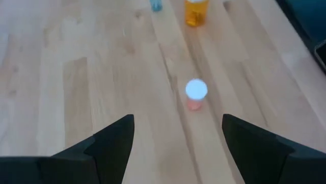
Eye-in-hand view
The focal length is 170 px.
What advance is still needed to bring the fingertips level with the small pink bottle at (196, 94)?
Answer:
Approximately 0.090 m.
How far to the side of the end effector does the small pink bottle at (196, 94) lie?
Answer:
Right: 0.028 m.
